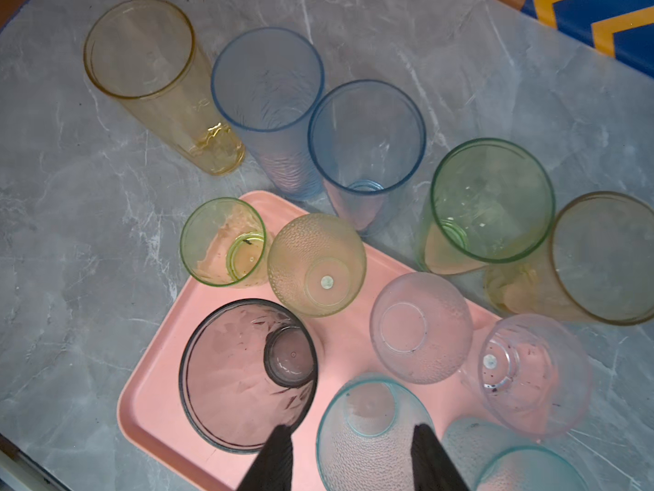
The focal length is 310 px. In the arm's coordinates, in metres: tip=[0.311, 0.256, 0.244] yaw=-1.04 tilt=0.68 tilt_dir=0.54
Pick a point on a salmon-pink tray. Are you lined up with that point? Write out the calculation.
Salmon-pink tray: at (151, 417)
Where the gripper would land if lowered straight down: (361, 387)
Gap right in the image: about -0.212 m
Gap up in the image: about -0.044 m
Image right, in the arm's axes = (cos(yaw), sin(yaw)) = (cos(-1.04), sin(-1.04)) = (0.506, -0.862)
Image up, in the arm's axes = (-sin(yaw), cos(yaw)) = (0.862, 0.506)
Move = gap right * image right + gap up * image up = -0.212 * (0.506, -0.862) + (-0.044) * (0.862, 0.506) = (-0.145, 0.160) m
Goal = tip + move = (0.311, 0.256) + (-0.145, 0.160) = (0.166, 0.416) m
Length of the move = sqrt((-0.145)^2 + 0.160^2) = 0.216 m
Lined up (within 0.02 m)? 0.216 >= 0.02, so no
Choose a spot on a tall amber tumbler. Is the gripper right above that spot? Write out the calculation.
Tall amber tumbler: at (148, 66)
Where the gripper would land if lowered straight down: (361, 387)
Gap right in the image: about -0.191 m
Gap up in the image: about 0.249 m
Image right, in the arm's axes = (cos(yaw), sin(yaw)) = (cos(-1.04), sin(-1.04)) = (0.506, -0.862)
Image up, in the arm's axes = (-sin(yaw), cos(yaw)) = (0.862, 0.506)
Move = gap right * image right + gap up * image up = -0.191 * (0.506, -0.862) + 0.249 * (0.862, 0.506) = (0.118, 0.291) m
Goal = tip + move = (0.311, 0.256) + (0.118, 0.291) = (0.429, 0.547) m
Length of the move = sqrt(0.118^2 + 0.291^2) = 0.314 m
Lined up (within 0.02 m)? 0.314 >= 0.02, so no
